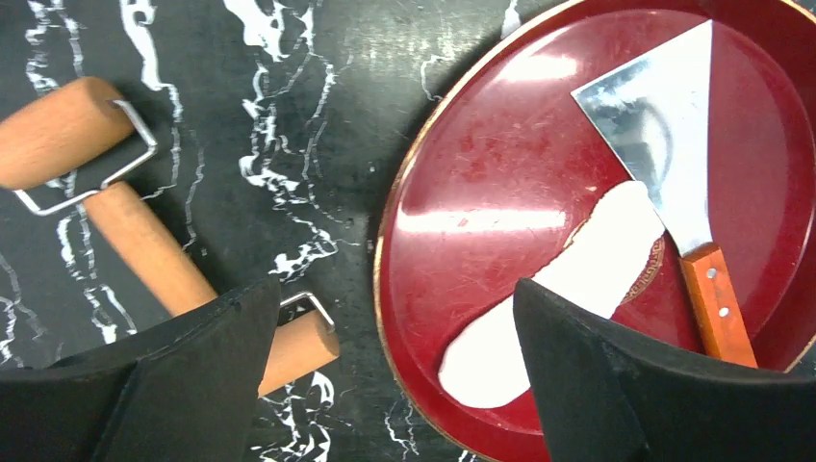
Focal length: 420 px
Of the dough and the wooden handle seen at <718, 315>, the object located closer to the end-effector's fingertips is the dough.
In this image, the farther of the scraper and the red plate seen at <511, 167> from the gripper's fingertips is the scraper.
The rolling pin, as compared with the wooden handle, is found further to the left in the image.
